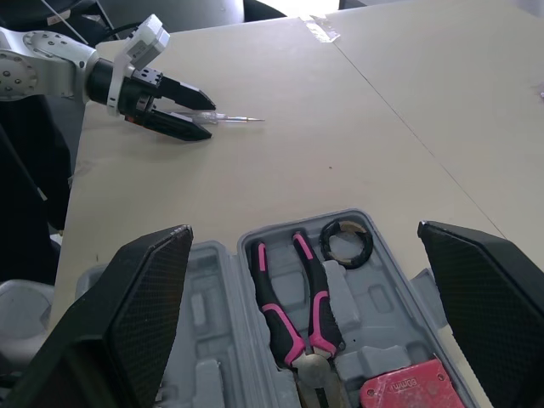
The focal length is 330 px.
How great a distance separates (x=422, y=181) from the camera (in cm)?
36.5

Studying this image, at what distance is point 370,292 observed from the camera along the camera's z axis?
266 mm

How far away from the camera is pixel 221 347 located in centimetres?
23.7

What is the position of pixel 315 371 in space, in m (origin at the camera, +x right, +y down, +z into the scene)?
(0.028, 0.112, 0.221)

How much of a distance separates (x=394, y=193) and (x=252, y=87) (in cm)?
26.7

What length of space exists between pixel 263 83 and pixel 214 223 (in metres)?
0.273

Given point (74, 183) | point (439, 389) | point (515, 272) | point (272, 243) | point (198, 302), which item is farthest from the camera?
point (74, 183)

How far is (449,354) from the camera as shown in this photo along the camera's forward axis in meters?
0.225

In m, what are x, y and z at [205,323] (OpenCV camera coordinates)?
(-0.051, 0.090, 0.250)

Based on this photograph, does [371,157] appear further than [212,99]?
No

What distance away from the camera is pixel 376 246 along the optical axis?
0.938 feet

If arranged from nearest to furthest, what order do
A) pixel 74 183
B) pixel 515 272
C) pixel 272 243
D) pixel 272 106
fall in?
pixel 515 272 < pixel 272 243 < pixel 74 183 < pixel 272 106

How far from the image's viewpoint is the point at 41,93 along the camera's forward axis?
1.186 feet

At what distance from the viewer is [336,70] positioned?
53.1cm

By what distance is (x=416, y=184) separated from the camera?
14.23 inches

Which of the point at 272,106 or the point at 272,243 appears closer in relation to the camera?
the point at 272,243

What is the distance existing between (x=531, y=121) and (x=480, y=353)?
0.496 metres

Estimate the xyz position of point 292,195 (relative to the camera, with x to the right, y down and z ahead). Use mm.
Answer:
(20, -9, 349)

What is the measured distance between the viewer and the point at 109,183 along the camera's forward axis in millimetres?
362

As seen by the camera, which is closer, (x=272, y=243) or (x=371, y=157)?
(x=272, y=243)

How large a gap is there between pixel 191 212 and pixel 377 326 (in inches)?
7.83

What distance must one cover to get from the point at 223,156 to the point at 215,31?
37.1cm

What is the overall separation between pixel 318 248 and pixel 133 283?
0.239m
